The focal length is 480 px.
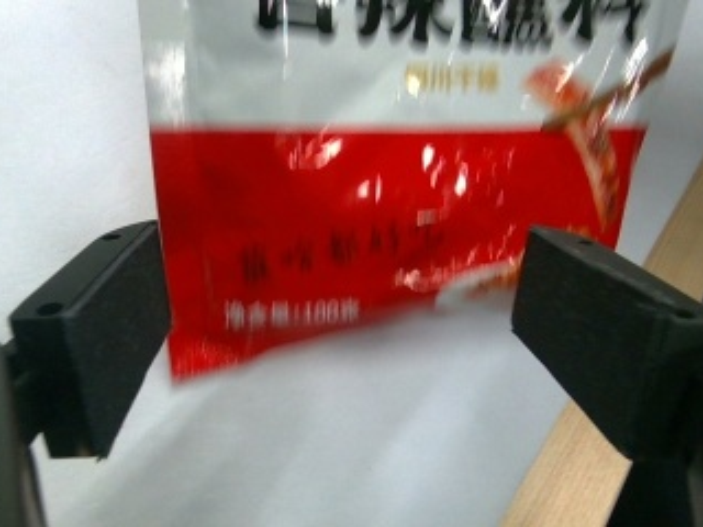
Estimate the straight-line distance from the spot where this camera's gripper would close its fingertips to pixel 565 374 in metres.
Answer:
0.048

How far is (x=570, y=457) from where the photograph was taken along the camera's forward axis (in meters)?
0.141

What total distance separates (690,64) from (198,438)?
0.330m

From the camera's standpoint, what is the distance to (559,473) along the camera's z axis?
0.454ft

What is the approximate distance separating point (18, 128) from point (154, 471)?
132 mm

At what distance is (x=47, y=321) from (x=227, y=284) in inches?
2.29

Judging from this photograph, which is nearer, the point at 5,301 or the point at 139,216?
the point at 5,301

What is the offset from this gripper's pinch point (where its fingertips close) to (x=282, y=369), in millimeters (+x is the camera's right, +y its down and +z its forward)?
(-20, 25, 24)

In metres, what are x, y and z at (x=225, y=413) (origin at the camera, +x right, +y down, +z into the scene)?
(-0.035, 0.041, 0.127)

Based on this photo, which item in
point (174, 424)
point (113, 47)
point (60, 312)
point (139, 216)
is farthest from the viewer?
point (113, 47)

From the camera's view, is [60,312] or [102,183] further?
[102,183]

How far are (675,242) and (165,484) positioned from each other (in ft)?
0.687

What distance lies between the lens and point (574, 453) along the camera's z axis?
142 mm

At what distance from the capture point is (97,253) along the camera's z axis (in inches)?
3.43

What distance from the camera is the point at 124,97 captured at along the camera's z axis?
0.591 ft

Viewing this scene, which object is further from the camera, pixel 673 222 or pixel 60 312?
pixel 673 222

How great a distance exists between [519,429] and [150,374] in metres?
0.109

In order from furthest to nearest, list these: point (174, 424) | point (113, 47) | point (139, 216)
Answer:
point (113, 47) > point (139, 216) > point (174, 424)

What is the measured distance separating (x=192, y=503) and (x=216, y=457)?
12mm

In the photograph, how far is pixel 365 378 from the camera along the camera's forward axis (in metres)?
0.142

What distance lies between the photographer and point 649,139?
241 millimetres

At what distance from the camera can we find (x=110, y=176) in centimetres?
15.9

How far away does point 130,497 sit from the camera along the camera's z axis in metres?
0.111

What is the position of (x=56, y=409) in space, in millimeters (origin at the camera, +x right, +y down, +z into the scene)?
(-48, 24, 73)

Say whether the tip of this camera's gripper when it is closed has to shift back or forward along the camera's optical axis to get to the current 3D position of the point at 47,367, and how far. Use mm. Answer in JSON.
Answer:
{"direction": "back", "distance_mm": 43}

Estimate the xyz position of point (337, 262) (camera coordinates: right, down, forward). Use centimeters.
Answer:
(-0.4, 0.0, 13.0)

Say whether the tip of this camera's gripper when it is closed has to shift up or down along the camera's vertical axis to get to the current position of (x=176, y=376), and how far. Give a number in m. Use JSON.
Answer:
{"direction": "down", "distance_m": 0.025}
